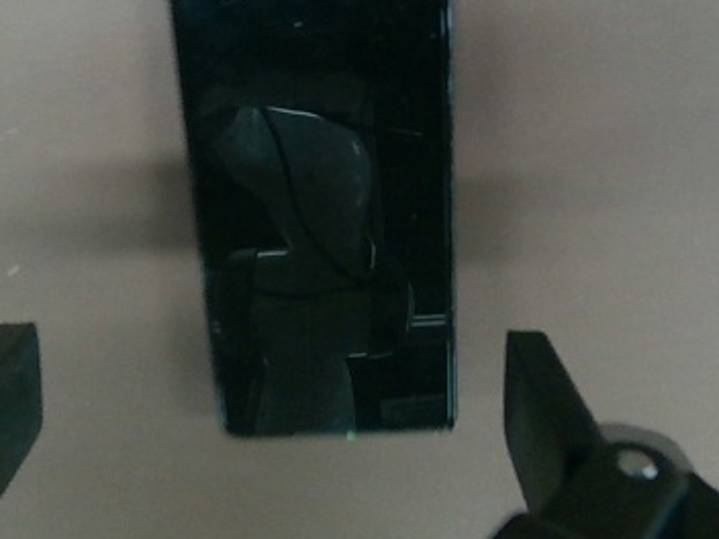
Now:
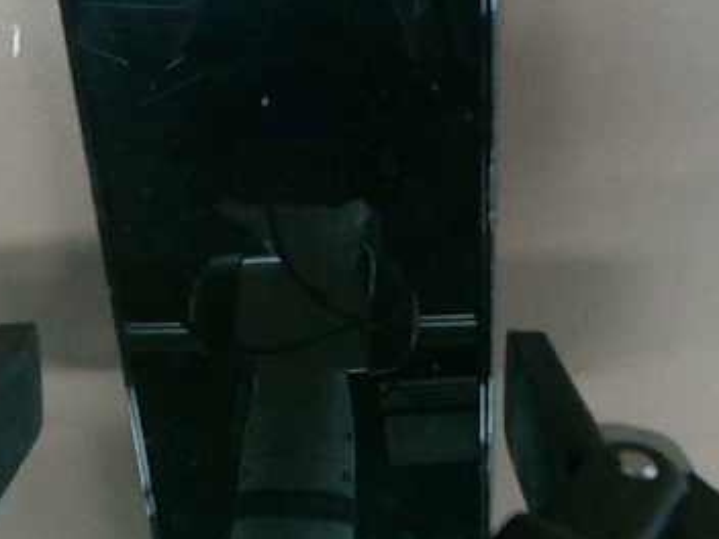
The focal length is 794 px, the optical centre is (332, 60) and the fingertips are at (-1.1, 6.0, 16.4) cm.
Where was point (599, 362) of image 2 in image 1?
[537, 261]
